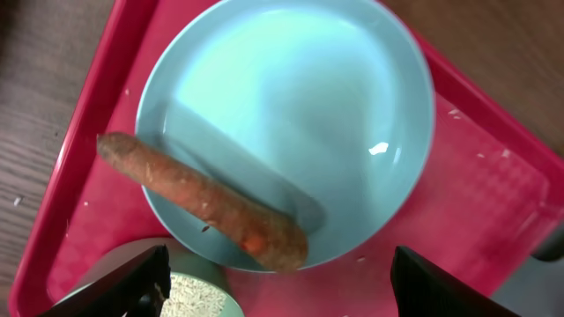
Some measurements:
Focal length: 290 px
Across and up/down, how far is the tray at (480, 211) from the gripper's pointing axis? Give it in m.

Go 0.188 meters right and 0.090 meters down.

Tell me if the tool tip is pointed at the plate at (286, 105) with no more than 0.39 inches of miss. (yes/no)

No.

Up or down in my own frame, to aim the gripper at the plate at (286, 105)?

The gripper should go up.

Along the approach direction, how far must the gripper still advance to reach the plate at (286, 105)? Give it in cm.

I'd say 10.6 centimeters.

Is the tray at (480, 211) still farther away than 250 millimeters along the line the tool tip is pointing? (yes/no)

No.

